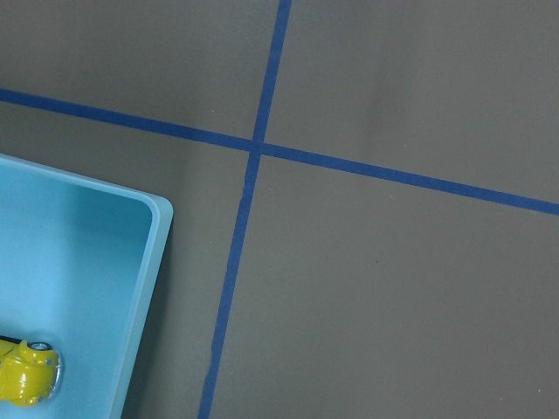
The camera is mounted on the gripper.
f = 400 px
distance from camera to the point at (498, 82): 0.367 m
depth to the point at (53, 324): 0.353 m
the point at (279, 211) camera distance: 0.363 m
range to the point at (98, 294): 0.354 m
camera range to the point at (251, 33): 0.350 m
